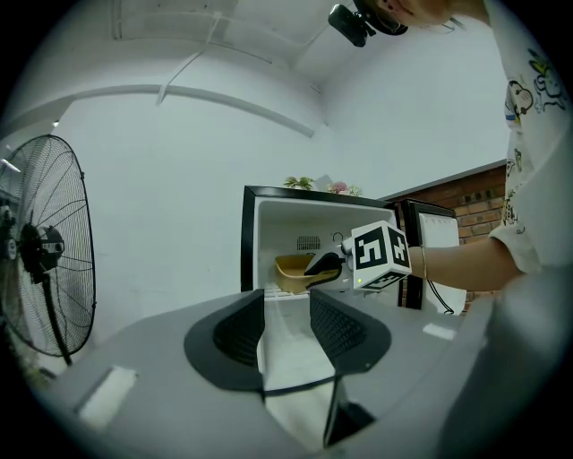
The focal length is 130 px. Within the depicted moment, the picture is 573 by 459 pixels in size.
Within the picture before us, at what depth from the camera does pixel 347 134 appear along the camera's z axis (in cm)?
97.7

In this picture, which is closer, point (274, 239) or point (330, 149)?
point (274, 239)

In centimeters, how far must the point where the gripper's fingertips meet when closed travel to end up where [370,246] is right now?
12.5

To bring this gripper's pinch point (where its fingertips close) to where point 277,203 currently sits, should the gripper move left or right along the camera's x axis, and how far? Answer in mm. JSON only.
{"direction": "left", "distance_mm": 30}

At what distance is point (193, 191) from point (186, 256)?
314mm

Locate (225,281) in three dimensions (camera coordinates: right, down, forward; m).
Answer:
(-0.299, 0.261, 0.584)

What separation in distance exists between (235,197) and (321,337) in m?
0.71

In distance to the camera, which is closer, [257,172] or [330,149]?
[257,172]

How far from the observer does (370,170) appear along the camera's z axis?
0.83m

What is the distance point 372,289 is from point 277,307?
330mm

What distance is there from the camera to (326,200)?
0.28m

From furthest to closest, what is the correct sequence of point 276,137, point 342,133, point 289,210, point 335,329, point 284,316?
point 342,133
point 276,137
point 284,316
point 289,210
point 335,329

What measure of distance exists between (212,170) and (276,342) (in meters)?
0.81

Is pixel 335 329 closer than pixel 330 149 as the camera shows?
Yes

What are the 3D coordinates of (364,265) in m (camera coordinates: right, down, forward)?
(0.106, 0.053, 0.168)

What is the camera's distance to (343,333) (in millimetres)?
65

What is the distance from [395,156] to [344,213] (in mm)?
765

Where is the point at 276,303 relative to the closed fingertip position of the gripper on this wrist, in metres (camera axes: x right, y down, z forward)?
(-0.047, 0.197, 0.299)

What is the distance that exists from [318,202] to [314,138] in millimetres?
1126

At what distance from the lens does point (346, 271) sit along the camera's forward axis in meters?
0.23

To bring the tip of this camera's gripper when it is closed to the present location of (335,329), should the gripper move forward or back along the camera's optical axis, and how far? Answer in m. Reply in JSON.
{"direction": "back", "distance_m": 0.037}

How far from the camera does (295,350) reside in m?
0.33

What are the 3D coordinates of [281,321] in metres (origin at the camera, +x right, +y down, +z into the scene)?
(-0.022, 0.319, 0.403)

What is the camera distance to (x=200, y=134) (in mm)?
613

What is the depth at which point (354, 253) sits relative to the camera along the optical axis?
19.3cm

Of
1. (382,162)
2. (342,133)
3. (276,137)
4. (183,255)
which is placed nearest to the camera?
(183,255)

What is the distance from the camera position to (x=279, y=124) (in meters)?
0.93
